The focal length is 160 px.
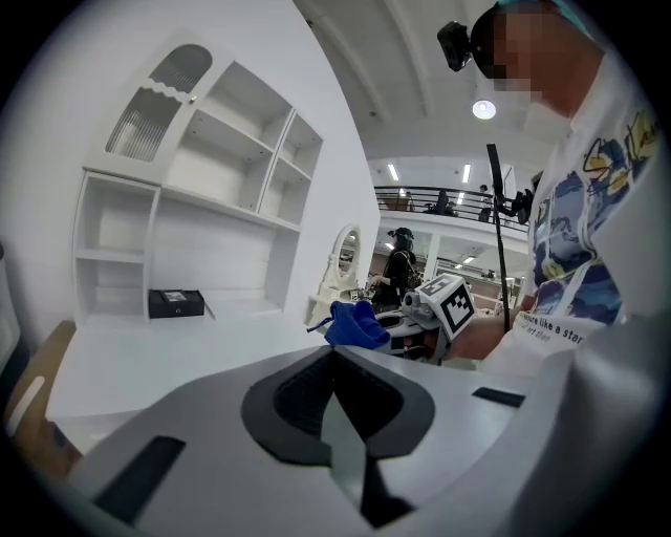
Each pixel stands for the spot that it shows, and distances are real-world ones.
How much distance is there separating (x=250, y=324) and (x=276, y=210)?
2.387 ft

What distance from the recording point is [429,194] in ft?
13.305

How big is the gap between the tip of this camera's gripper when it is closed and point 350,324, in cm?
8.6

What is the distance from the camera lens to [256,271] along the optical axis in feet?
3.218

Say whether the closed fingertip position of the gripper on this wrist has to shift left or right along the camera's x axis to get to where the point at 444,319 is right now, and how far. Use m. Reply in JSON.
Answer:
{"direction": "right", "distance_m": 0.140}

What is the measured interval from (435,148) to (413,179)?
4.162ft

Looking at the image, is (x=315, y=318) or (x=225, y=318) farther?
(x=315, y=318)

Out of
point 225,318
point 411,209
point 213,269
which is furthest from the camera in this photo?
point 411,209

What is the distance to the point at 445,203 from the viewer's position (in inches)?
146.53

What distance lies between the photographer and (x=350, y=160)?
1.552 metres

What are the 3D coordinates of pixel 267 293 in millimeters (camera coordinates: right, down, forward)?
(-450, 169, 1044)

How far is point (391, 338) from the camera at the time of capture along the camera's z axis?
0.198 m

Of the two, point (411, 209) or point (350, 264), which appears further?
point (411, 209)

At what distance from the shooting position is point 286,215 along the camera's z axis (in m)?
0.952

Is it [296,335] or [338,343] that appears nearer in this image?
[338,343]

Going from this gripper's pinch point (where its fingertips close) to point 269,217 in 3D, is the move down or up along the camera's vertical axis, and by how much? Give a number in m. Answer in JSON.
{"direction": "up", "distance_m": 0.302}

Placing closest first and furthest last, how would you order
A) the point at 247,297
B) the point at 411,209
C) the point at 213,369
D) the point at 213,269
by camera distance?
the point at 213,369 → the point at 213,269 → the point at 247,297 → the point at 411,209

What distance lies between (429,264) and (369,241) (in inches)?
85.94

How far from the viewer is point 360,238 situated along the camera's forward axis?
1.934 meters

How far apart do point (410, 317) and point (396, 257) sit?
52.06 inches

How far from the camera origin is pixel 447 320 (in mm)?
181

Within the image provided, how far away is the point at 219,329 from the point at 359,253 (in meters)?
1.751

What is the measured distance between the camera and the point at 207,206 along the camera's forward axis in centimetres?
58.8

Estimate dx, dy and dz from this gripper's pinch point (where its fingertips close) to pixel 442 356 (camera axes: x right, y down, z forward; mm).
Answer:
(145, 69, 69)

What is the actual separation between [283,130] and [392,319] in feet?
3.029

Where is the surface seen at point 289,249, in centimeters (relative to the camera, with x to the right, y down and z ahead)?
(-26.2, -12.0, 93.8)

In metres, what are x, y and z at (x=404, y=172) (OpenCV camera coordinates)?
(2.472, -3.354, 4.744)
